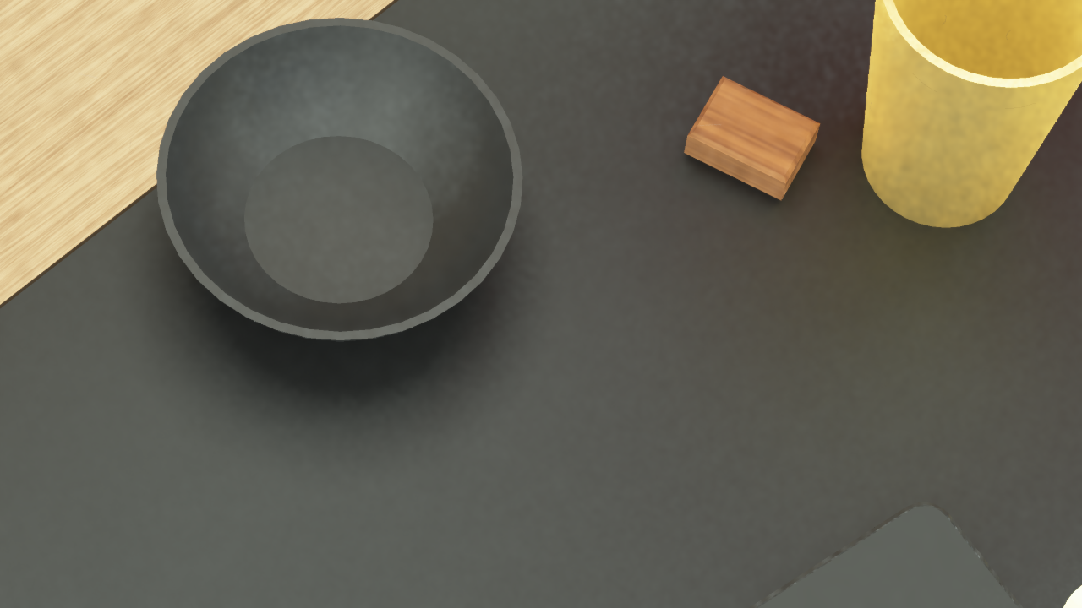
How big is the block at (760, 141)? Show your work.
Actual size ~ 3.7 cm
Endpoints: (701, 113), (802, 162)
Size in pixels = sqrt((802 - 701)**2 + (162 - 113)**2) = 112 px
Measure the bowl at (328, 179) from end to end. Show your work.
Actual size ~ 11.6 cm
Endpoints: (157, 192), (520, 166)
Size in pixels = sqrt((520 - 157)**2 + (192 - 166)**2) = 364 px
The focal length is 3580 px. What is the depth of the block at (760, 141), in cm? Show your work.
Distance = focal length * actual size / size in pixels = 3580 * 3.7 / 112 = 118.3 cm
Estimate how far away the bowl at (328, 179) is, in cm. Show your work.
Distance = focal length * actual size / size in pixels = 3580 * 11.6 / 364 = 114.1 cm
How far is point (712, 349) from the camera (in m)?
1.16
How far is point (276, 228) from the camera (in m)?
1.17
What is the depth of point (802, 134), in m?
1.18
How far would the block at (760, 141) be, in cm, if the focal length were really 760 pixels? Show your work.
Distance = focal length * actual size / size in pixels = 760 * 3.7 / 112 = 25.1 cm
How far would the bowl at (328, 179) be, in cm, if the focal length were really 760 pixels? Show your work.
Distance = focal length * actual size / size in pixels = 760 * 11.6 / 364 = 24.2 cm
